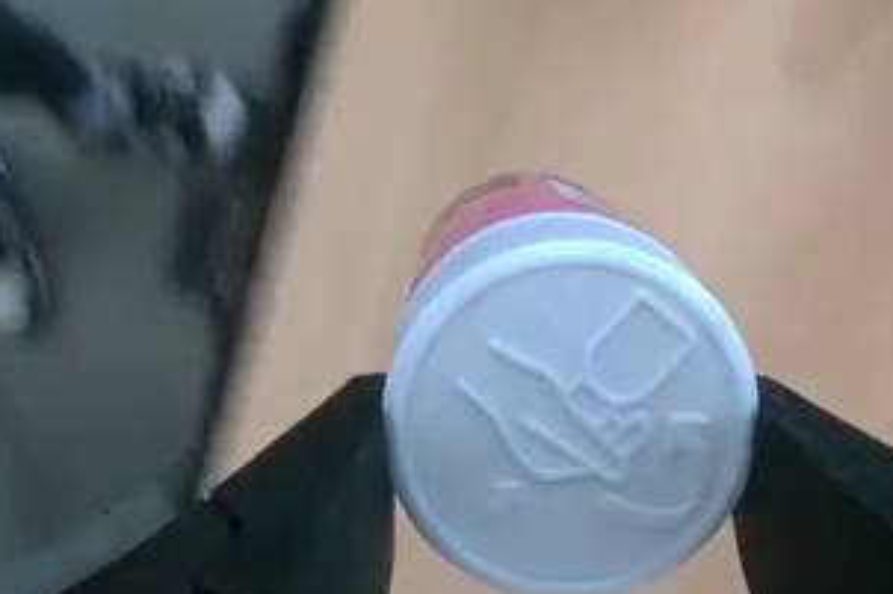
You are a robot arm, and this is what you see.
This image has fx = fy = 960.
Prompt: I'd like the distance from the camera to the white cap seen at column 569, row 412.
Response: 9.6 centimeters

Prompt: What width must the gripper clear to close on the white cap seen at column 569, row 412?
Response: 3.7 centimeters

